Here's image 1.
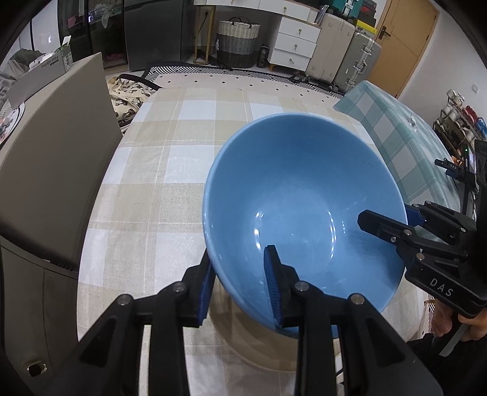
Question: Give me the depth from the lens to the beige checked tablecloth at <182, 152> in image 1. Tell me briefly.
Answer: 0.282 meters.

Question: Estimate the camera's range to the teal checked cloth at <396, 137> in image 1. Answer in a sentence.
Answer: The camera is 0.402 meters from the teal checked cloth at <396, 137> in image 1.

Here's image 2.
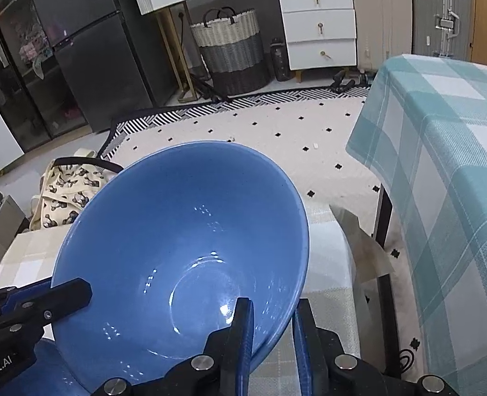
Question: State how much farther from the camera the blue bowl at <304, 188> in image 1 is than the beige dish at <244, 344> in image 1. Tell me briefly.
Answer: Estimated 0.045 meters.

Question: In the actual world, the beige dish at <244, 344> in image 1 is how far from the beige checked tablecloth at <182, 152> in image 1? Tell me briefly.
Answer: About 0.276 meters apart.

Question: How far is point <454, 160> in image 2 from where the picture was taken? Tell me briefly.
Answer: Approximately 0.202 meters.

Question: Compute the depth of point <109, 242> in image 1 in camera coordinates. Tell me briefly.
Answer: Point <109, 242> in image 1 sits about 0.193 meters away.

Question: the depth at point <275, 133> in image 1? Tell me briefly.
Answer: Estimated at 0.147 meters.

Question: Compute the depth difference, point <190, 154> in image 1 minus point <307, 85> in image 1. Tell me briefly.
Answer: Roughly -1.084 meters.

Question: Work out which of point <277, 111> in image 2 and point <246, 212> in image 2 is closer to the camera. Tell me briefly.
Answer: Point <246, 212> in image 2 is in front.

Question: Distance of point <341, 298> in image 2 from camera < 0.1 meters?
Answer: no

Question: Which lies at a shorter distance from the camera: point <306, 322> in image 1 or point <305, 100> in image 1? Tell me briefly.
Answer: Point <306, 322> in image 1 is closest.

